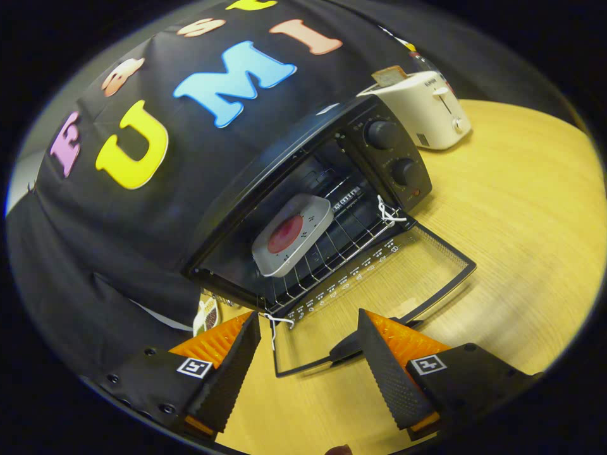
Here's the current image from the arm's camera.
[INFO] distance from the oven door located at (372, 297) to the spot at (141, 288) (centimeters): 97.7
[INFO] distance from the spot at (399, 145) to the white pop-up toaster located at (429, 110) (centimeters): 14.1
[INFO] distance from the spot at (187, 206) to the spot at (463, 150) (centimeters): 80.0
[INFO] distance from the spot at (176, 135) to the spot at (183, 237) (centimeters): 42.8
[INFO] the spot at (393, 110) to the white pop-up toaster located at (429, 110) depth separation (centimeters): 6.0
